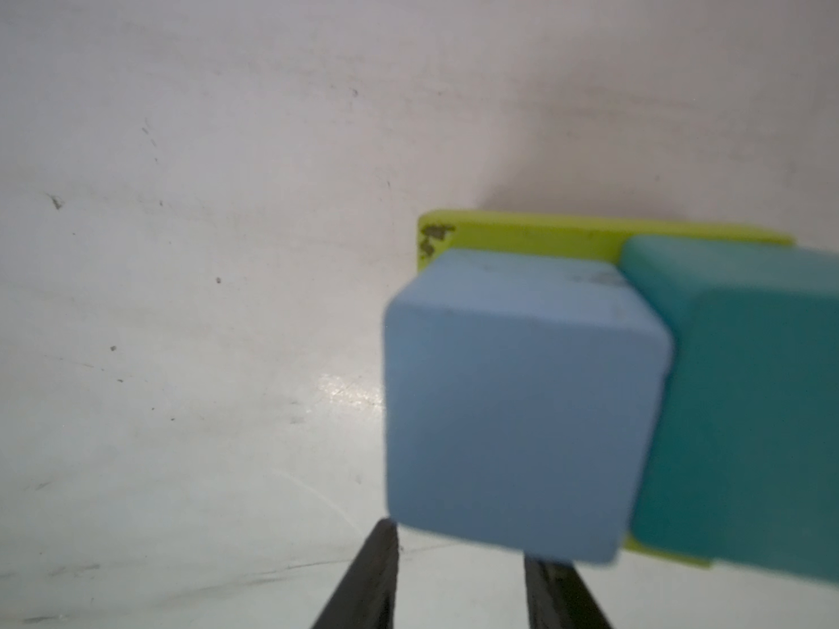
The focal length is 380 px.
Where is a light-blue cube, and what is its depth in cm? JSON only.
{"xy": [516, 413], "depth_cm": 4.1}
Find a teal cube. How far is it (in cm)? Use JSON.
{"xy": [811, 413], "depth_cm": 3.5}
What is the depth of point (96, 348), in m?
0.153
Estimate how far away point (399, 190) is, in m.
0.110
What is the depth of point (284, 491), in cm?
16.2
